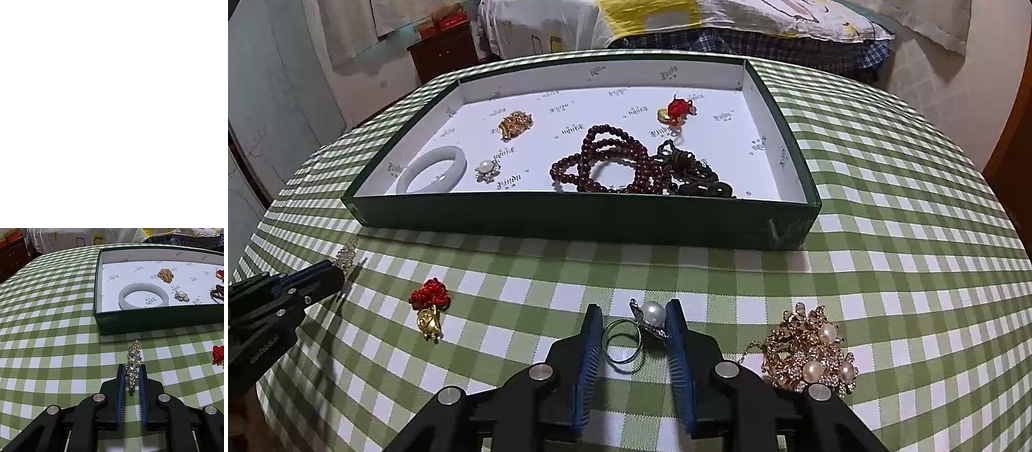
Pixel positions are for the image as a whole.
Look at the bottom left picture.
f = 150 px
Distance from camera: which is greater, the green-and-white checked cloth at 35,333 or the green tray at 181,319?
green-and-white checked cloth
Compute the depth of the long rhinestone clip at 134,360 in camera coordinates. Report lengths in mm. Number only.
137
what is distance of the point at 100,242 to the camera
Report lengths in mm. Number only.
600
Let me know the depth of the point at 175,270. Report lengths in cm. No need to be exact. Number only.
26
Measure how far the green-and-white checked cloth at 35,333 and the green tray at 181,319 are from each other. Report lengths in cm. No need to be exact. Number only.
19
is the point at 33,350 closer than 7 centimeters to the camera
No.
